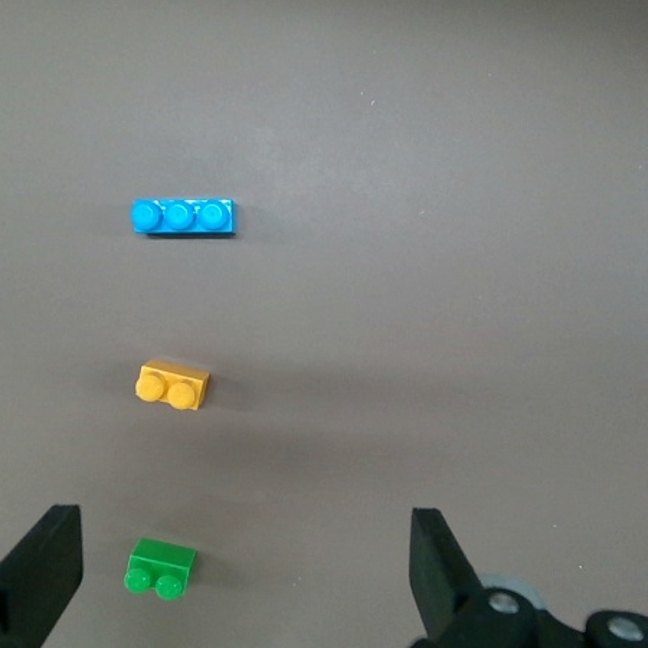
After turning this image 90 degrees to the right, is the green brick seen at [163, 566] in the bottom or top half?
top
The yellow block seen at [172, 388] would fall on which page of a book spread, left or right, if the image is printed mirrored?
right
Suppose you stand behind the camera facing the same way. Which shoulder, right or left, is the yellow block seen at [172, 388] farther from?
right
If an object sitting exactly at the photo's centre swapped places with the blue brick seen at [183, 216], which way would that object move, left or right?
left
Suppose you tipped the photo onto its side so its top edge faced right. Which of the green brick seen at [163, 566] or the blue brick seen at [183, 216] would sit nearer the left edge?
the green brick
